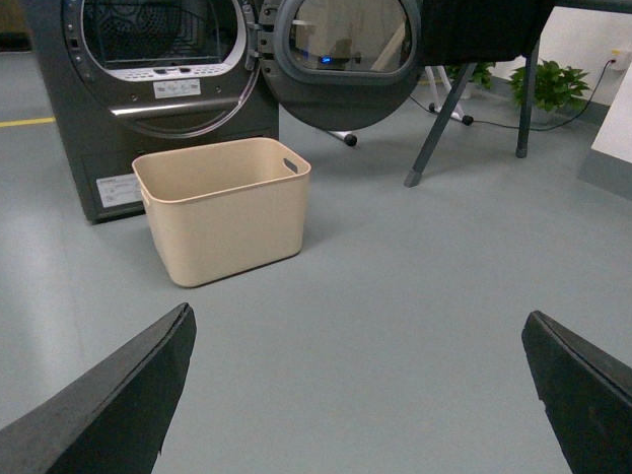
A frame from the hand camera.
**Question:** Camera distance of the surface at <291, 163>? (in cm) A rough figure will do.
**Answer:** around 113 cm

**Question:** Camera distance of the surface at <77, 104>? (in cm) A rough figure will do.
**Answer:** around 100 cm

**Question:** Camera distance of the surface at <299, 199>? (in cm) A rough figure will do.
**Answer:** around 101 cm

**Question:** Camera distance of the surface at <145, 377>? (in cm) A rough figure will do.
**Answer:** around 8 cm

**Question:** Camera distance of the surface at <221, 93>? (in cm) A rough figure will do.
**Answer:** around 115 cm

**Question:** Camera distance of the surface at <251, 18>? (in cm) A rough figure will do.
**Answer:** around 112 cm

